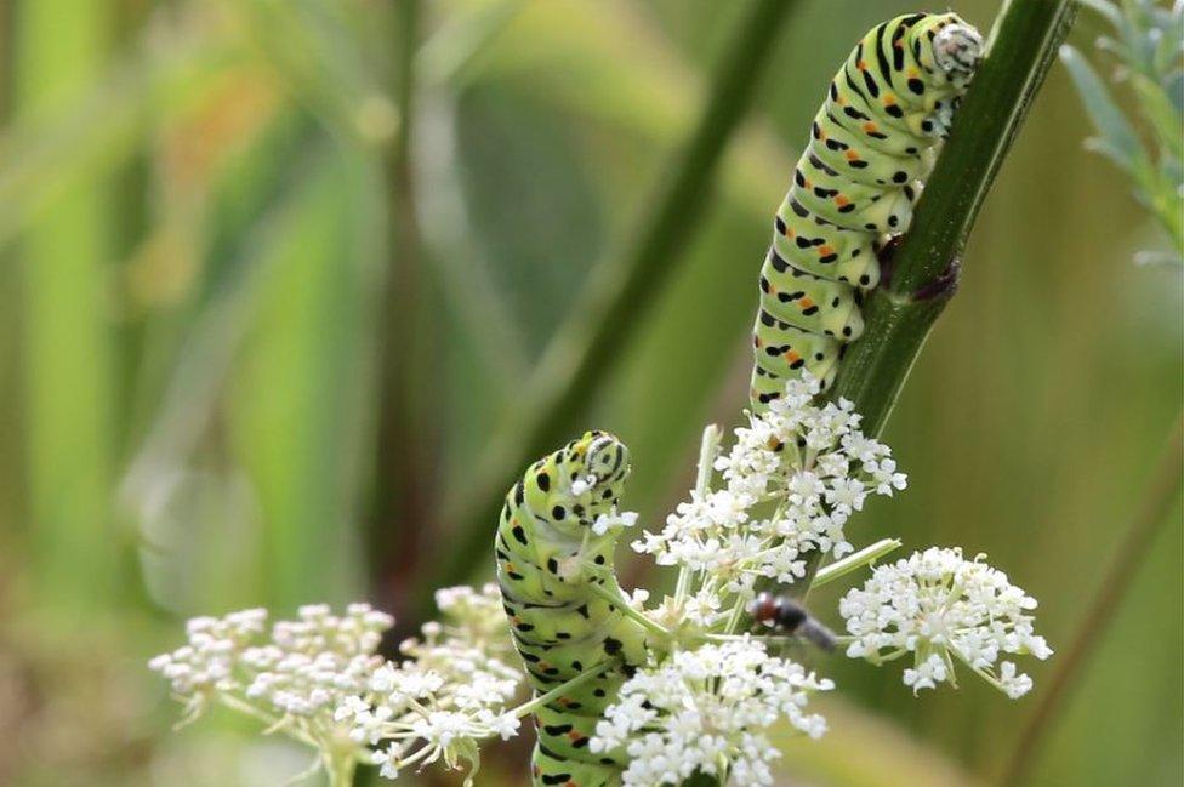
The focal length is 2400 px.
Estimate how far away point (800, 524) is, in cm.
19.1
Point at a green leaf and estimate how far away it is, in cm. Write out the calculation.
Pixel: (1106, 117)
Edge pixels: (1065, 45), (1144, 181)
Apparent span = √((1144 - 1065)² + (181 - 45)²) = 157 px
Physical span ≈ 1.3 cm
Distance = focal length · physical span / apparent span = 2400 · 1.3 / 157 = 19.9 cm
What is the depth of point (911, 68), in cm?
21.6
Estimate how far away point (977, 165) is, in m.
0.196
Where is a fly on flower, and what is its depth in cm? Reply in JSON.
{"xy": [791, 620], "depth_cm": 18.9}
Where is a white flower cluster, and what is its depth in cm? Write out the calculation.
Pixel: (357, 679)
Edge pixels: (149, 665), (517, 686)
Apparent span = √((517 - 149)² + (686 - 665)²) = 369 px
Physical span ≈ 3.3 cm
Distance = focal length · physical span / apparent span = 2400 · 3.3 / 369 = 21.5 cm
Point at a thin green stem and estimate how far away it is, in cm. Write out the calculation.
Pixel: (701, 494)
Edge pixels: (679, 603), (713, 423)
Apparent span = √((713 - 679)² + (603 - 423)²) = 183 px
Physical span ≈ 1.5 cm
Distance = focal length · physical span / apparent span = 2400 · 1.5 / 183 = 19.7 cm
